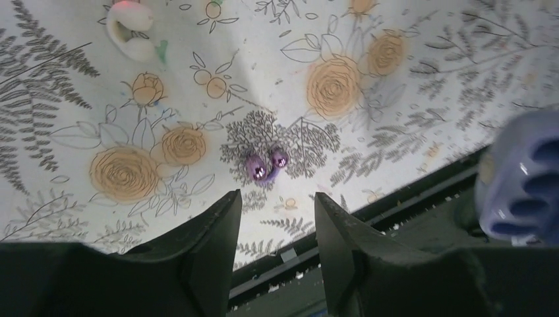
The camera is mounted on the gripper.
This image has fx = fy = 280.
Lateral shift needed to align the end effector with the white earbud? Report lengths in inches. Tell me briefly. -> Best guess: 3in left.
